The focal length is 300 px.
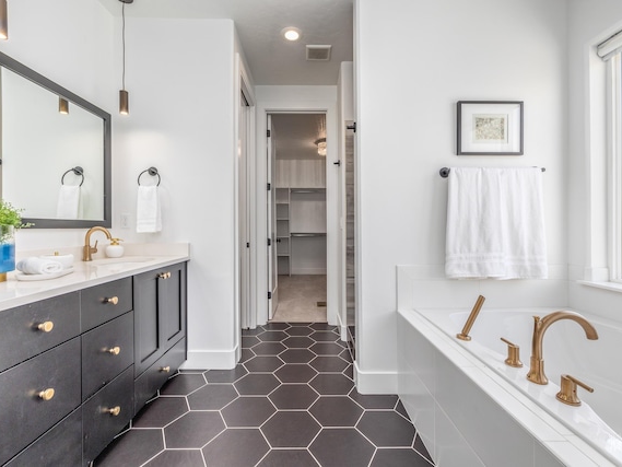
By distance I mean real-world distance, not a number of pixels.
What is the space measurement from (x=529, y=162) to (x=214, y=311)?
7.65 feet

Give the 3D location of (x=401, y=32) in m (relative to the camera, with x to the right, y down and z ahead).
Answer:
(0.56, -1.25, 1.86)

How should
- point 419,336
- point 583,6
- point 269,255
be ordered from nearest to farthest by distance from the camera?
point 419,336, point 583,6, point 269,255

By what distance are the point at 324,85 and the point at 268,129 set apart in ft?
2.48

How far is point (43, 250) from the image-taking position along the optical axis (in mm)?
1608

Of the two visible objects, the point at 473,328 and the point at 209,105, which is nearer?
the point at 473,328

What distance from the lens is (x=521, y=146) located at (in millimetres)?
1869

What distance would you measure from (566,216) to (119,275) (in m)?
2.56

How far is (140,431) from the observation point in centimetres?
148

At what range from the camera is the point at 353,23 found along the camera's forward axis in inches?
81.7

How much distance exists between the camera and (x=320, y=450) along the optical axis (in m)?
1.36

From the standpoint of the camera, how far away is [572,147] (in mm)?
1864

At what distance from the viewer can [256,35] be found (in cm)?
236

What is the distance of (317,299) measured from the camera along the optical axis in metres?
4.22

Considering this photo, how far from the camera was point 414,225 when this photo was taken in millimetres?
1869

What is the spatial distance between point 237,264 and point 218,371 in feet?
2.55

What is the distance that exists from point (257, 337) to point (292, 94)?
248 cm

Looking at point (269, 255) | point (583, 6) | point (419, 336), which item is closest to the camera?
point (419, 336)

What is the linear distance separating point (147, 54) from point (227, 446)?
8.34 feet

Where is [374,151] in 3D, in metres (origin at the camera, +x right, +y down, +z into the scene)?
(0.39, -0.51, 1.86)

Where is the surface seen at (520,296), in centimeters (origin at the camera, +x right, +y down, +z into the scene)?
(132, 40, 189)

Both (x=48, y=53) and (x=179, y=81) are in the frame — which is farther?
(x=179, y=81)

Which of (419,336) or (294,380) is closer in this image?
(419,336)
